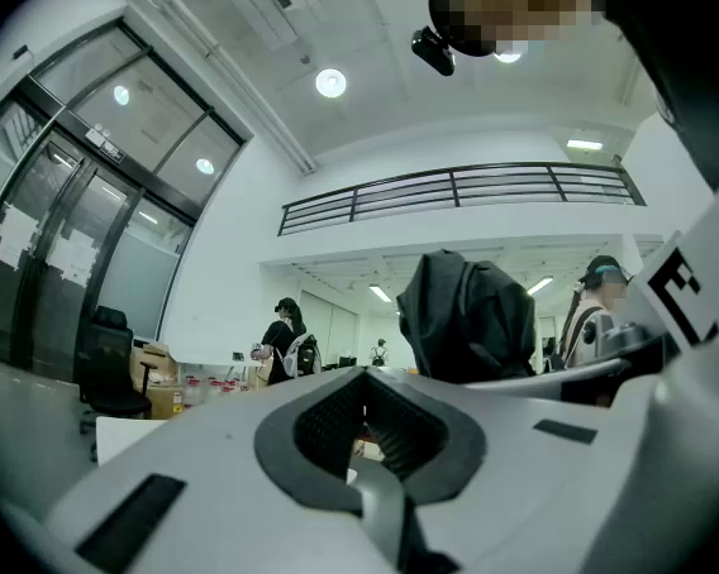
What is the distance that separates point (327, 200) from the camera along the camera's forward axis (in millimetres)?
3211

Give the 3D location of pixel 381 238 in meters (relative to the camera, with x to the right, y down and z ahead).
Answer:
(0.276, -0.610, 2.326)

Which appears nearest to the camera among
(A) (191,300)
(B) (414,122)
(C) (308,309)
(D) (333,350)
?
(A) (191,300)

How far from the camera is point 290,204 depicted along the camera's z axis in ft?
11.446

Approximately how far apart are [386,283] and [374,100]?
3.651 m

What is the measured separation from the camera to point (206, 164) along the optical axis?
90.50 inches

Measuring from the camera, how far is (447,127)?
2.600 meters

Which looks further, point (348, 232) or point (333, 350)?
point (333, 350)

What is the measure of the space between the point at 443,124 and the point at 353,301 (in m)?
5.362

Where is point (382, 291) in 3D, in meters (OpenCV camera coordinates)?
(0.469, 0.091, 3.816)

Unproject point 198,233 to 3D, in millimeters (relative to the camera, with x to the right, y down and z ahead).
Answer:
(-2249, -713, 2152)

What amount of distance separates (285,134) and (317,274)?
3.035m

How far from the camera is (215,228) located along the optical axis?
7.822 ft

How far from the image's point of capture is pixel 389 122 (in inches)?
109.40

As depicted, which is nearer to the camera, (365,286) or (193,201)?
(193,201)

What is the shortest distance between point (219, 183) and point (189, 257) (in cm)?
133.0

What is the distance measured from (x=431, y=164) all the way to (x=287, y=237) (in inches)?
104.49

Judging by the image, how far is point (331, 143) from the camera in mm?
3359

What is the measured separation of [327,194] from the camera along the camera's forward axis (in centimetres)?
316.2

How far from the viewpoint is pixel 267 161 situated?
3.116 m

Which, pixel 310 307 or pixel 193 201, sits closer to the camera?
pixel 193 201

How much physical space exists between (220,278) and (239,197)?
137.4cm

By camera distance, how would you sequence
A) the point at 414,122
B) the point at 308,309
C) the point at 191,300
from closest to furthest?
the point at 191,300
the point at 414,122
the point at 308,309
